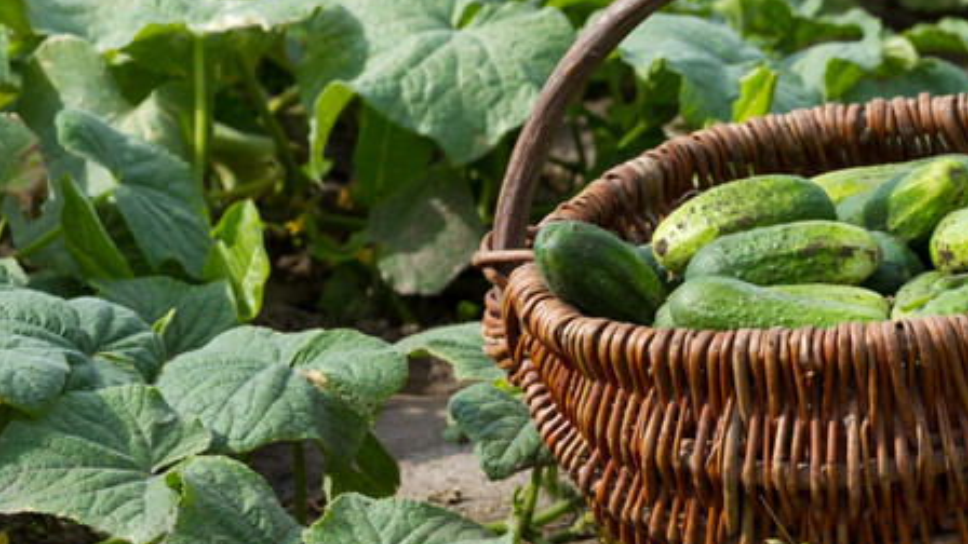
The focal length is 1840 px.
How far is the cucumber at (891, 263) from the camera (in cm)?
249.6
